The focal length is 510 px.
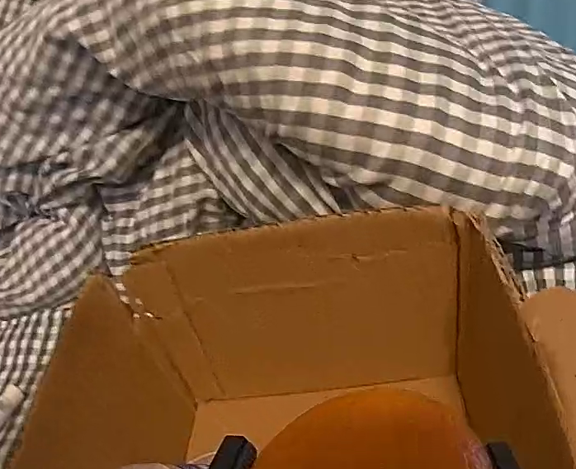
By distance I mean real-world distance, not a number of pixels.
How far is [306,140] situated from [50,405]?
212 millimetres

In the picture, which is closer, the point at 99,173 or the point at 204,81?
the point at 204,81

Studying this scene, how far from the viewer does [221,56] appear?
1.062ft

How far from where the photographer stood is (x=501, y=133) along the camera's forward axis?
0.938ft

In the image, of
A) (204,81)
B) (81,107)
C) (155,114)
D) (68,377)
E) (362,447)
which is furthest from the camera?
(155,114)

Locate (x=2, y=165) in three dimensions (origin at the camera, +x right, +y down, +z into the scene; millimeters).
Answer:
(-308, -84, 487)

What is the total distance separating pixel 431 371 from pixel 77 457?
25.5 cm

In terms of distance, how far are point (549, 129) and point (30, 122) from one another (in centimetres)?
46.5

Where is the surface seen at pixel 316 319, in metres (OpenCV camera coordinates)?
(0.019, 0.057, 0.343)

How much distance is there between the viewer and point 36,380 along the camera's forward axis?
1.561 feet

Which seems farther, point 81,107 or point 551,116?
point 81,107

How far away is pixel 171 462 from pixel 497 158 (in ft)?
0.98

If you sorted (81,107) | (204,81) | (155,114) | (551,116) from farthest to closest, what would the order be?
(155,114) → (81,107) → (204,81) → (551,116)

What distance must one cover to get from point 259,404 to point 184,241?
0.480 ft

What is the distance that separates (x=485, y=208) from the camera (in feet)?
0.96

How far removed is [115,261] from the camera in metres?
0.55

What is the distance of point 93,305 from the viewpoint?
30.9cm

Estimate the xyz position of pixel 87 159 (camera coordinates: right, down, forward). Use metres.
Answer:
(-0.201, -0.079, 0.480)

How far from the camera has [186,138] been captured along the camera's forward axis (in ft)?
1.55

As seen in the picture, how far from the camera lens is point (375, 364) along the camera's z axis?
361mm

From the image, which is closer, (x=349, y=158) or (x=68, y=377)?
(x=68, y=377)

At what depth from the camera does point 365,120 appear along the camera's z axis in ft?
0.95

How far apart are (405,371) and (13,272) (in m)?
0.47
